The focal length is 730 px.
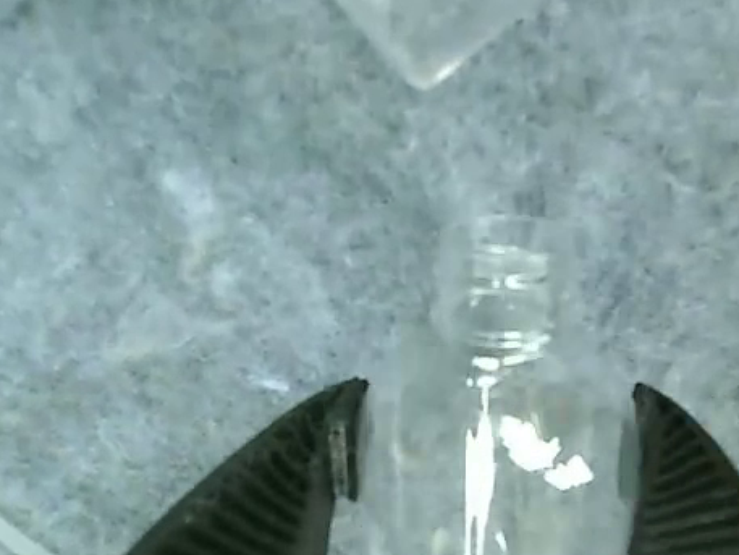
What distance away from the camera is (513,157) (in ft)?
0.374

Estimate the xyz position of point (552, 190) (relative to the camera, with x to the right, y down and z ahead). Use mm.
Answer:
(29, -14, 115)

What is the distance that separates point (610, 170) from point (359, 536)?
3.16 inches

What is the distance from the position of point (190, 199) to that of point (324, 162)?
0.073 ft

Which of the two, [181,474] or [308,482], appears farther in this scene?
[181,474]

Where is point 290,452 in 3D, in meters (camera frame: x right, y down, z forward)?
(-0.011, 0.024, 0.103)

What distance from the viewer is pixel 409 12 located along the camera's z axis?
0.354ft

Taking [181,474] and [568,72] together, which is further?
[181,474]

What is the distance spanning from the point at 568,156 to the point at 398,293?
3.6cm

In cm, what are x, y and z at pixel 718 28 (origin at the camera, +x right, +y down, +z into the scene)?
(5.3, -3.8, 10.5)

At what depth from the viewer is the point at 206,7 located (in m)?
0.110

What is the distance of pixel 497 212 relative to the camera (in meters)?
0.117

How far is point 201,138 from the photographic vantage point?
0.382 ft

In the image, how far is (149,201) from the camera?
12.0cm

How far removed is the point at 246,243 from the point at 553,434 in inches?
2.30

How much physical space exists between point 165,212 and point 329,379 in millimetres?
39

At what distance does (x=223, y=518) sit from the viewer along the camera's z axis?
3.53 inches

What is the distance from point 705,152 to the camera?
0.111m

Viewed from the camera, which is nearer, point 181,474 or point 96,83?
point 96,83

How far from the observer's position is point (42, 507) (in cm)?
14.1
